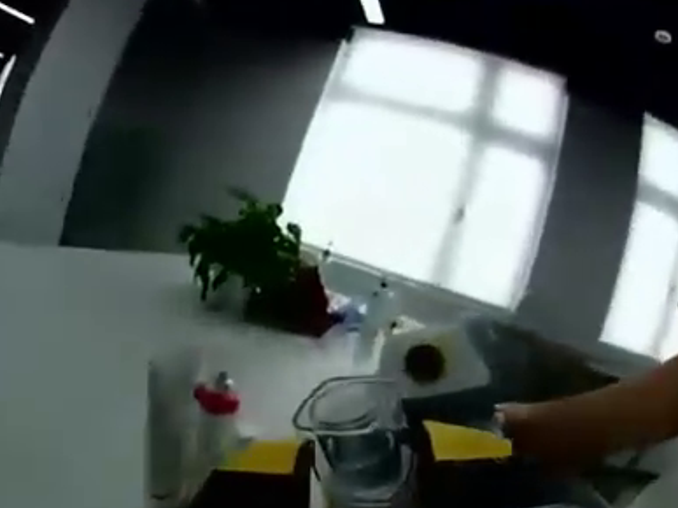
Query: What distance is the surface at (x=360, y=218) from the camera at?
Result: It's 100.7 inches away.
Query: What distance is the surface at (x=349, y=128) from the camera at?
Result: It's 101.5 inches away.
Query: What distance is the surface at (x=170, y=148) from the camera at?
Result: It's 111.5 inches away.
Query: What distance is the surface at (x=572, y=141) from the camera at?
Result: It's 85.5 inches away.
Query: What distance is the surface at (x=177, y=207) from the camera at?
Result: It's 110.7 inches away.
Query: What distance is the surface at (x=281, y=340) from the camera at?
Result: It's 37.8 inches away.
